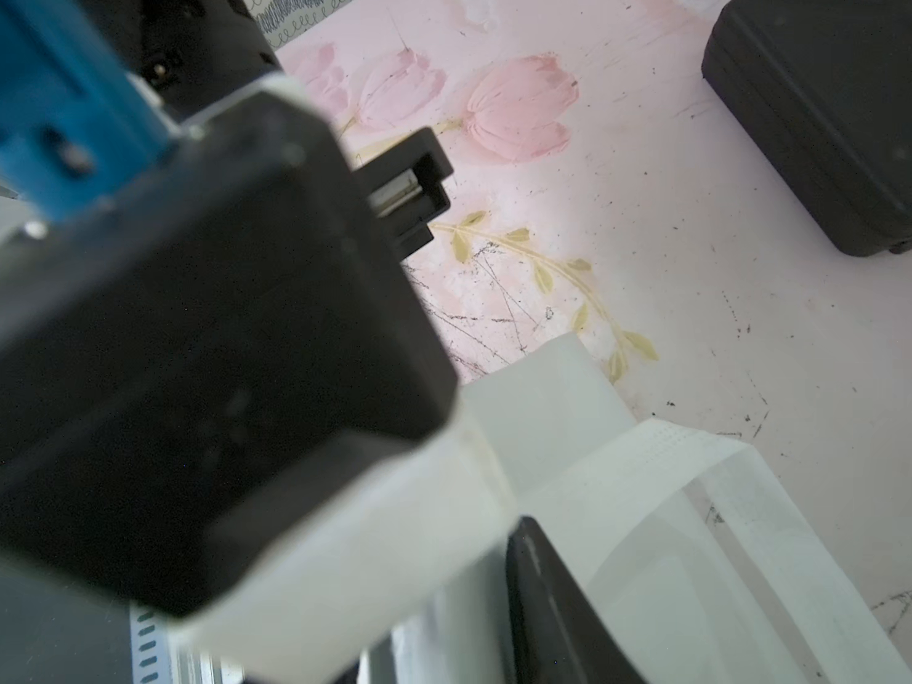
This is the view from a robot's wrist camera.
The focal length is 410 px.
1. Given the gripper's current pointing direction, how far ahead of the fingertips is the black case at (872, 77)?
22.3 centimetres forward.
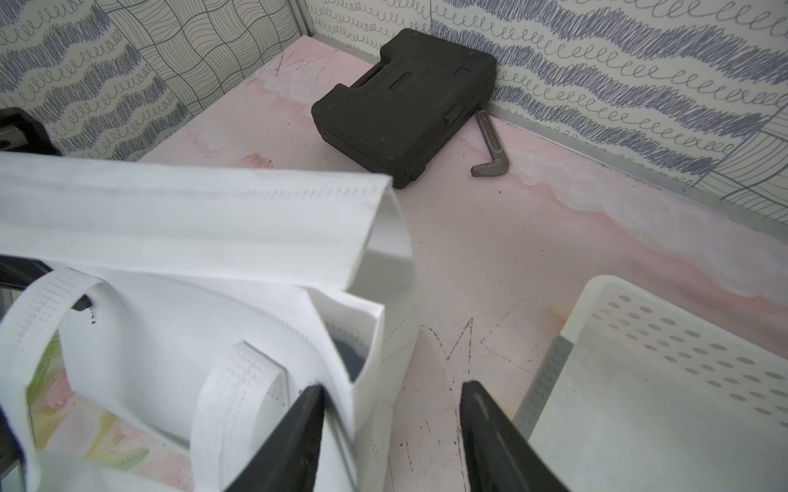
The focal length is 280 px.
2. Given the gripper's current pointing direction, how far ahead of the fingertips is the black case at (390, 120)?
34.2 centimetres forward.
